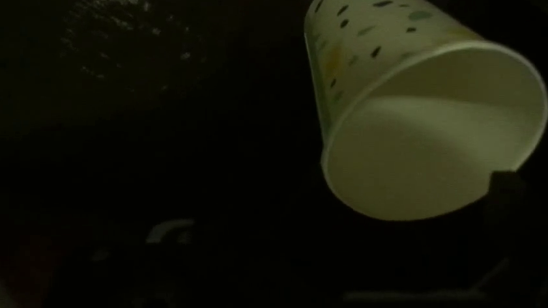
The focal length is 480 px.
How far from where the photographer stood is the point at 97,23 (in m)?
0.246

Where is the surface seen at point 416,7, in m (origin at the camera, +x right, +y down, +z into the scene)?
(0.058, -0.060, 0.193)

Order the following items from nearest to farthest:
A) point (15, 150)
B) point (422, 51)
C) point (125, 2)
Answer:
point (422, 51), point (125, 2), point (15, 150)

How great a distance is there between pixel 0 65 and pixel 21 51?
0.015 metres

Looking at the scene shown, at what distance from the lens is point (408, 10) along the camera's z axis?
188 mm

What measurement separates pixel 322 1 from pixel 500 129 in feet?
0.354

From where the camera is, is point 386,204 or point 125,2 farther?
point 125,2

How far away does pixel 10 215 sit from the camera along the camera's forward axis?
0.953 ft

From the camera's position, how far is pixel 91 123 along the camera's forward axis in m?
0.286

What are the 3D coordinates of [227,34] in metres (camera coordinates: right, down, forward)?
(-0.026, -0.066, 0.261)

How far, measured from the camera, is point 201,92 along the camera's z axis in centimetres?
28.3

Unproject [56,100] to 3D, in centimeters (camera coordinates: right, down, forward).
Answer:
(-12.5, -3.1, 27.3)

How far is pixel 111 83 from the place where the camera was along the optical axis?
271 millimetres

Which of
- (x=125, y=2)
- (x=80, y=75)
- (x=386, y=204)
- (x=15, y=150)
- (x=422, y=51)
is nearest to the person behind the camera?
(x=422, y=51)

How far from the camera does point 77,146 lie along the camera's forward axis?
29.6cm

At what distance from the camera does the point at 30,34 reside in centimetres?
24.5

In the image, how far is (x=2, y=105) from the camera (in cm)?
27.0

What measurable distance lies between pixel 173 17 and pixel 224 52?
0.113ft

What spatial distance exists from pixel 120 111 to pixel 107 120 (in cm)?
1.0

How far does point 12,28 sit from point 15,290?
13.8 centimetres

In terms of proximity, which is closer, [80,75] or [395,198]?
[395,198]

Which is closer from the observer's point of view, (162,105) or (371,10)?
(371,10)
